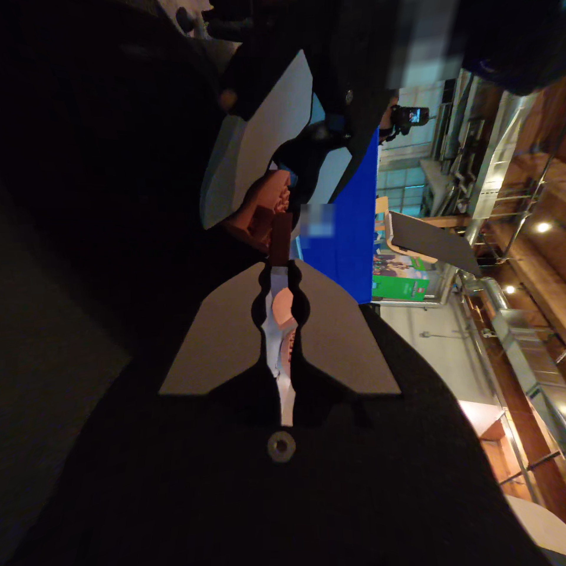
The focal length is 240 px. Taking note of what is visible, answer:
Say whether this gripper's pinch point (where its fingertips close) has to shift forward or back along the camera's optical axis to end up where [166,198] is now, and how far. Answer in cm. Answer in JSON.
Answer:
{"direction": "back", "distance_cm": 3.2}

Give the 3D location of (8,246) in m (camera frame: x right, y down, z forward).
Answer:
(-0.083, -0.011, 0.072)

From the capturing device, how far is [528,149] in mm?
3747

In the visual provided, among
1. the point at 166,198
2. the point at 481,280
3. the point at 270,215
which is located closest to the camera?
the point at 166,198

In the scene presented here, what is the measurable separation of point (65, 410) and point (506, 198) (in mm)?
5539

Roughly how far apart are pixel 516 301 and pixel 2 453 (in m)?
5.46

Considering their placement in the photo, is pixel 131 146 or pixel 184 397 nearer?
pixel 184 397

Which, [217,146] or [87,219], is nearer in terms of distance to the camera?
[87,219]

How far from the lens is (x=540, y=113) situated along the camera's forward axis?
3379 mm

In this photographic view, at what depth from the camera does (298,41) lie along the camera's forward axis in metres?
0.10

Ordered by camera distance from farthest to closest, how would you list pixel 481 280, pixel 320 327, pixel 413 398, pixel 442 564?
pixel 481 280
pixel 320 327
pixel 413 398
pixel 442 564

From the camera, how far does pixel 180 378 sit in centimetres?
6.7

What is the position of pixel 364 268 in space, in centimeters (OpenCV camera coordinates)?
(11.6, -2.1, 34.0)

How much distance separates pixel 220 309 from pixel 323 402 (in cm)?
4.9

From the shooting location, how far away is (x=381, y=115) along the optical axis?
0.16 meters

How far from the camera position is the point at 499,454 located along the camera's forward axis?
164.89 inches

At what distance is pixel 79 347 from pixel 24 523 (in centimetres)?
5.5

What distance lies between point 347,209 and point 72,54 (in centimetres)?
26.9

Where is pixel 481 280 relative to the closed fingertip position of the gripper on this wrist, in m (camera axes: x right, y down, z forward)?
(3.491, -0.039, 4.024)

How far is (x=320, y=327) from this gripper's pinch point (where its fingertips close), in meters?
0.07

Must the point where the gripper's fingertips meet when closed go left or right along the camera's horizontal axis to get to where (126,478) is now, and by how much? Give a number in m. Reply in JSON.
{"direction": "left", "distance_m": 0.028}

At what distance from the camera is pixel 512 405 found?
360.2 centimetres

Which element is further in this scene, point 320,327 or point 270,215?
point 270,215

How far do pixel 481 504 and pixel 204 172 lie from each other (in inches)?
6.28

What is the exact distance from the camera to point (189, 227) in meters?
0.13

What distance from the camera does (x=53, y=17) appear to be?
0.229ft

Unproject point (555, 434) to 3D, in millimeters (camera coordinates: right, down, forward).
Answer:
(2775, 1542, 2415)
